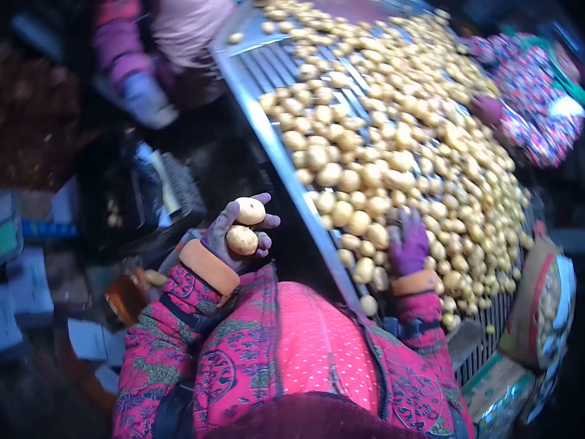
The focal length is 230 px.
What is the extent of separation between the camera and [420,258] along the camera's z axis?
0.413 meters

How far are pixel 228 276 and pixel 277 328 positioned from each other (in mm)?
132

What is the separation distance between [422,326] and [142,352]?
0.476 metres

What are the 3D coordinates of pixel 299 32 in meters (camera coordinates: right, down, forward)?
(0.025, -0.557, 0.497)

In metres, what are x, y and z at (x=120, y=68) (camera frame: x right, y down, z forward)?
(-0.338, -0.302, 0.268)

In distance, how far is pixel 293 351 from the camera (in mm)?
221

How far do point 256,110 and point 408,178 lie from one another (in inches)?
14.70

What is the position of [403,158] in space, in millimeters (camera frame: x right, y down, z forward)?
(265, -145, 477)

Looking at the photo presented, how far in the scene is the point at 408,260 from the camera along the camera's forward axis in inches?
15.99

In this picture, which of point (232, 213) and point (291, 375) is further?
point (232, 213)

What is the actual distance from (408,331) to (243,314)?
1.048 feet

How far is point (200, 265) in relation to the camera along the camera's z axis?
31.9 centimetres

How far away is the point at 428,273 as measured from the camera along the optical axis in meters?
0.363

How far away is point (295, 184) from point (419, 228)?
0.284 m

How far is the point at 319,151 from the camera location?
0.437 metres

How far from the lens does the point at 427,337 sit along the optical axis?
1.057ft

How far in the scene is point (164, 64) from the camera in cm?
51.7

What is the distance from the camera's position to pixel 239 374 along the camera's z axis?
169 mm

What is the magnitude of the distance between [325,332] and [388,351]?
0.087 meters
